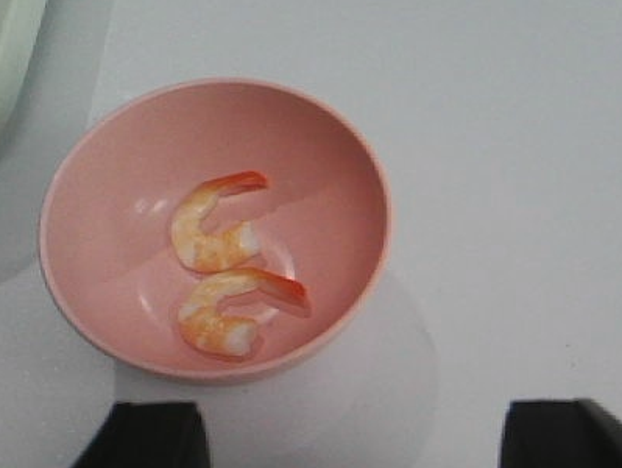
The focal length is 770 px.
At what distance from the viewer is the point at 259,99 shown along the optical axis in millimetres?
333

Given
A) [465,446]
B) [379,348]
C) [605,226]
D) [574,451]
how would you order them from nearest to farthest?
[574,451]
[465,446]
[379,348]
[605,226]

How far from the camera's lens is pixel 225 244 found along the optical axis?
34.3 centimetres

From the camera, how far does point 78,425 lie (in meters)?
0.318

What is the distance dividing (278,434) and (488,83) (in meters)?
0.215

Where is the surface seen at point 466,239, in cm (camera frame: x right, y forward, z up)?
(7.3, 35.8, -0.3)

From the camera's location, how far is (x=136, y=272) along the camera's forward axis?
1.105 feet

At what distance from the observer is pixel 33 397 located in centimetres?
32.4

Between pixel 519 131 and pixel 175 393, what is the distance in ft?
0.698

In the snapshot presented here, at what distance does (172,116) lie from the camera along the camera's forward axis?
0.334 meters

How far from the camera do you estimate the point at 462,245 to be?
14.06 inches

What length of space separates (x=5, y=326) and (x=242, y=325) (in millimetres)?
105

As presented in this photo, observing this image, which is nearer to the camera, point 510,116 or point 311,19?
point 510,116

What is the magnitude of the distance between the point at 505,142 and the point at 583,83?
0.196 feet

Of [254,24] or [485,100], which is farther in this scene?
[254,24]

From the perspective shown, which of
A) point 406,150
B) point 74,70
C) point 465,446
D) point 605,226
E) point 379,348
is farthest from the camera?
point 74,70

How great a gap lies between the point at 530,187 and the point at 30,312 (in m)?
0.239

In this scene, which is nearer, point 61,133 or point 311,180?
point 311,180

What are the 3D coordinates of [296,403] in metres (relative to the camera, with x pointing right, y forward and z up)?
(-0.006, 0.320, -0.071)

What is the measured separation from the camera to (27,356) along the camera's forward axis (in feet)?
1.092

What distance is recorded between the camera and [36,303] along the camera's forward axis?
0.346m

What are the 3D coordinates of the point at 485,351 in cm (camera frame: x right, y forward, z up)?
(7.6, 33.0, -5.1)

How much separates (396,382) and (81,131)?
0.202 meters
